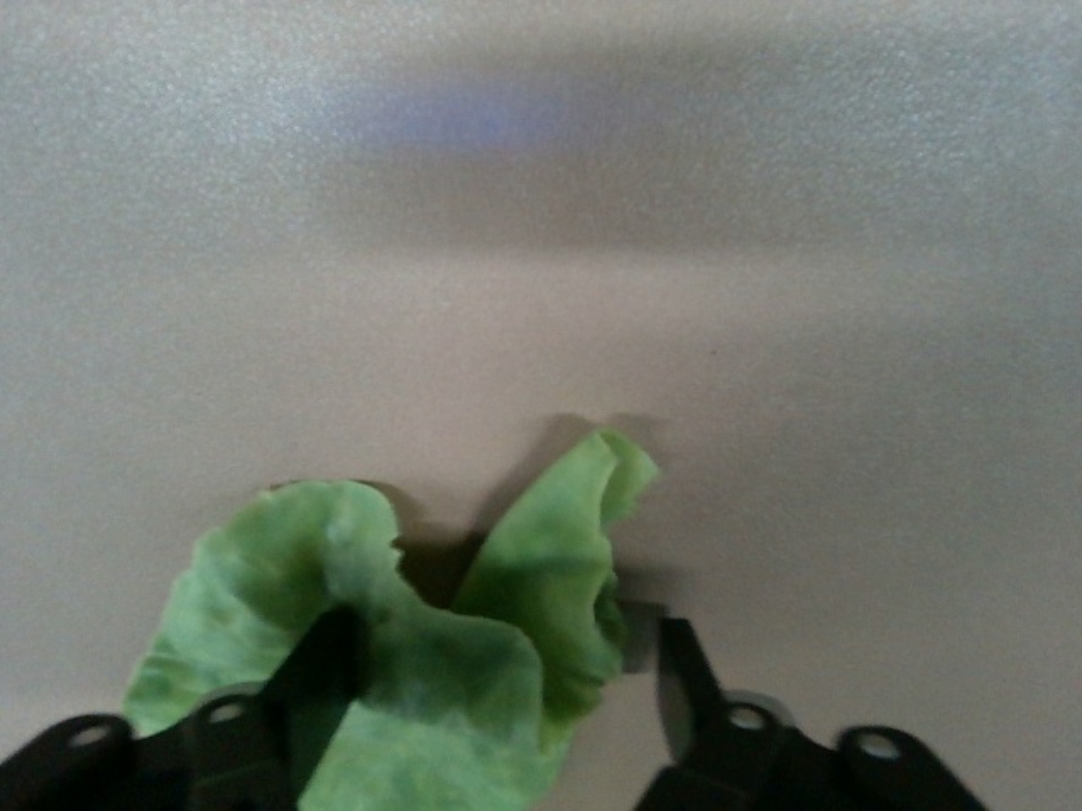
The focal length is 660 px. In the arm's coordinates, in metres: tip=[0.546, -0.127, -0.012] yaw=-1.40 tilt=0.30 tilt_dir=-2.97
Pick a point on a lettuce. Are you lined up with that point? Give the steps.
Lettuce: at (421, 674)
Going straight down, the gripper lands at: (505, 660)
Offset right in the picture ≈ -0.015 m
Offset up in the picture ≈ 0.021 m (as if seen from straight overhead; perspective puts the point's pixel below the landing spot)
Picture right, in the arm's axes = (cos(yaw), sin(yaw)) = (cos(-1.40), sin(-1.40)) = (0.170, -0.985)
Picture up, in the arm's axes = (-sin(yaw), cos(yaw)) = (0.985, 0.170)
Move = offset right · picture right + offset up · picture up = -0.015 · (0.170, -0.985) + 0.021 · (0.985, 0.170) = (0.018, 0.018) m
Target = tip + move = (0.546, -0.127) + (0.018, 0.018) = (0.564, -0.109) m
Distance to move = √(0.018² + 0.018²) = 0.025 m
Lined up (within 0.02 m)? 0.025 ≥ 0.02, so no
